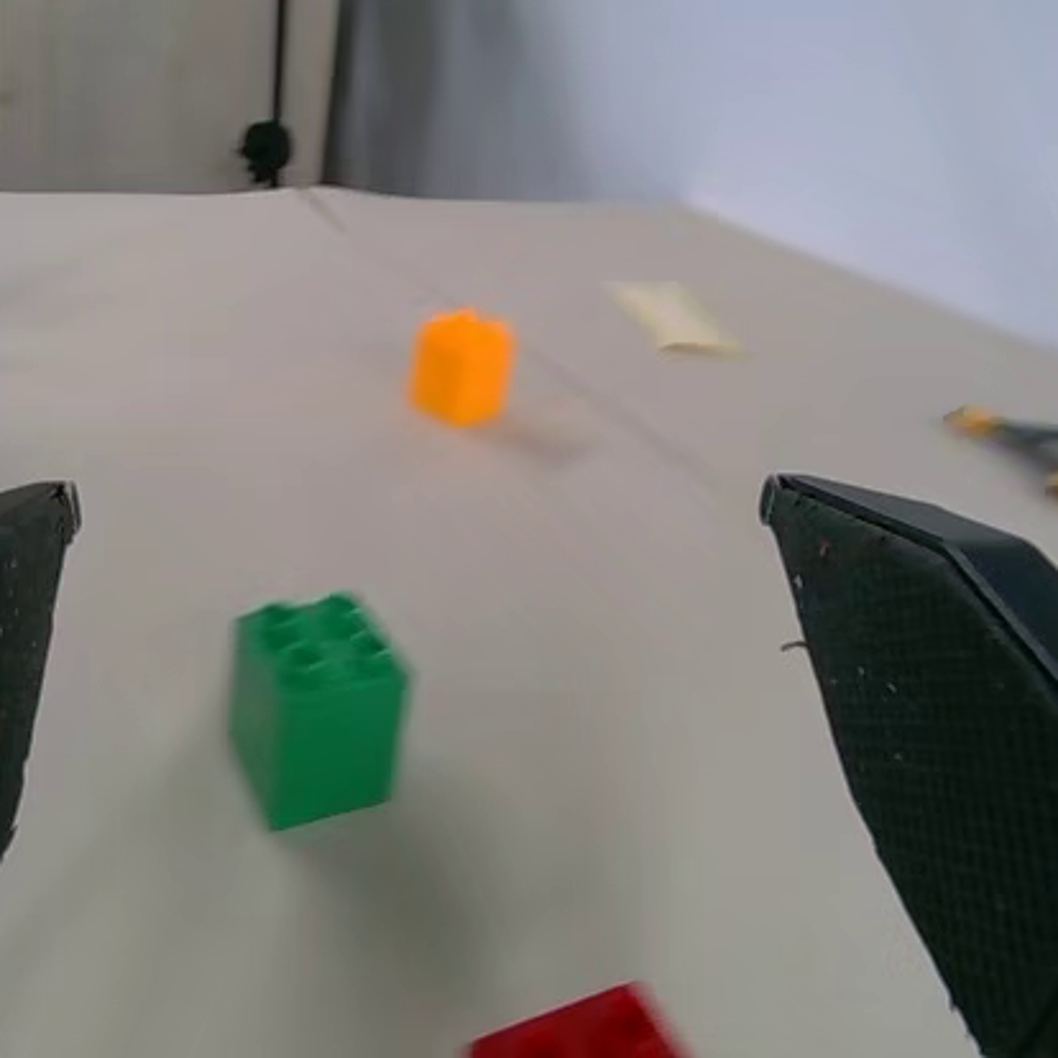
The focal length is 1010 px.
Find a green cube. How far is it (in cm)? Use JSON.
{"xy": [320, 709], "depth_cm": 21.7}
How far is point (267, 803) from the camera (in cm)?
22.7
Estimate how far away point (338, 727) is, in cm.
22.2
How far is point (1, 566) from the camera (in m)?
0.084
